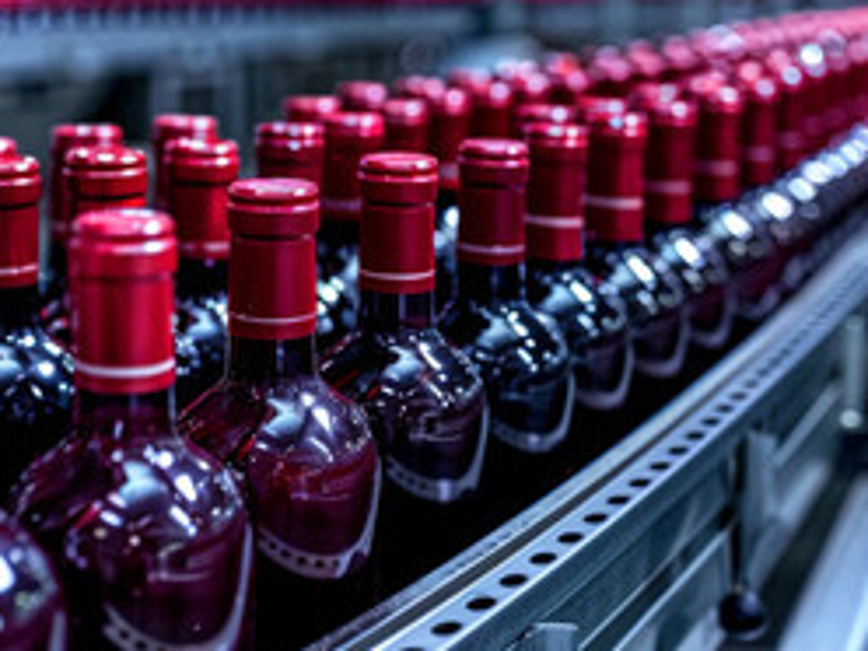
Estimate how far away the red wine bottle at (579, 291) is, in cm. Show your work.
Edge pixels: (539, 127), (602, 412)
Physical span ≈ 19.7 cm
Span in the image = √((602 − 539)² + (412 − 127)²) = 292 px
Focal length ≈ 1500 px
Depth = focal length × physical span ÷ span in the image = 1500 × 19.7 ÷ 292 = 101.2 cm
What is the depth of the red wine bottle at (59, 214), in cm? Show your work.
Edge pixels: (117, 123), (44, 322)
Physical span ≈ 13.2 cm
Span in the image = √((117 − 44)² + (322 − 123)²) = 212 px
Depth = focal length × physical span ÷ span in the image = 1500 × 13.2 ÷ 212 = 93.4 cm
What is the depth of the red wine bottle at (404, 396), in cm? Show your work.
Edge pixels: (360, 161), (448, 557)
Physical span ≈ 23.0 cm
Span in the image = √((448 − 360)² + (557 − 161)²) = 406 px
Depth = focal length × physical span ÷ span in the image = 1500 × 23.0 ÷ 406 = 85.0 cm
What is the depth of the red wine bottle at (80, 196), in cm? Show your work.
Edge pixels: (93, 146), (67, 346)
Physical span ≈ 9.9 cm
Span in the image = √((93 − 67)² + (346 − 146)²) = 202 px
Depth = focal length × physical span ÷ span in the image = 1500 × 9.9 ÷ 202 = 73.5 cm
